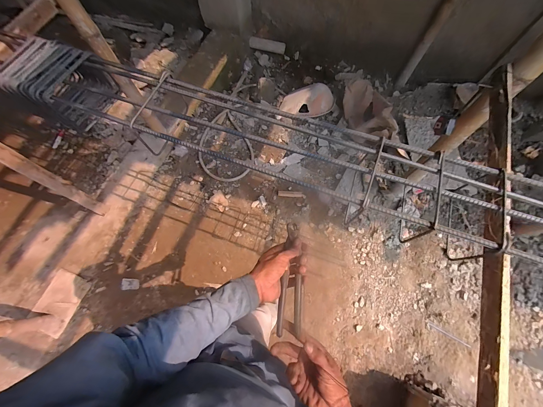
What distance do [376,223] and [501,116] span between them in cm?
85.4

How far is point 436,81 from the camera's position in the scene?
205.4 centimetres

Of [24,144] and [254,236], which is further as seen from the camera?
[24,144]

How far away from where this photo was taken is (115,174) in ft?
5.250

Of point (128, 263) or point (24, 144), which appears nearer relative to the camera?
point (128, 263)

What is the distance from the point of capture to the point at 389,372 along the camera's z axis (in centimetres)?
114.2

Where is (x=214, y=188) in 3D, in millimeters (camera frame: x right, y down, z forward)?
(-368, -99, 1561)

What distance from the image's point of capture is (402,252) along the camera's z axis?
1348mm

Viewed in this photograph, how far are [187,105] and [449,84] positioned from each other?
2125 millimetres

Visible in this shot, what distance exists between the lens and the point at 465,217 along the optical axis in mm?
1361

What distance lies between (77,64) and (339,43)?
82.37 inches

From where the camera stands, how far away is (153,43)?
2268 millimetres

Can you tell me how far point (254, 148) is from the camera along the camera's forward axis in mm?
1678

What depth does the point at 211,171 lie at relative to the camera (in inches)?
63.14

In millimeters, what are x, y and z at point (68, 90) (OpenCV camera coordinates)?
(-690, -384, 823)

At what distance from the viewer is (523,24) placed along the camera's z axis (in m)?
1.589

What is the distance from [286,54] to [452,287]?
2.301 m

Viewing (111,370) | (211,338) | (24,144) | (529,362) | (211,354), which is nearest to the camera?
(111,370)

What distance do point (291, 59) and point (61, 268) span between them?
242.5cm

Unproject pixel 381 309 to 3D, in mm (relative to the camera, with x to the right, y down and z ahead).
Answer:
(572, 551, 1258)

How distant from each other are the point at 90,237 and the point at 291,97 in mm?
1702

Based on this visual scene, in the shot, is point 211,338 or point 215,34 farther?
point 215,34

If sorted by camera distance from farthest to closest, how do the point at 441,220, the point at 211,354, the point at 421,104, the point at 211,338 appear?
the point at 421,104 → the point at 441,220 → the point at 211,354 → the point at 211,338
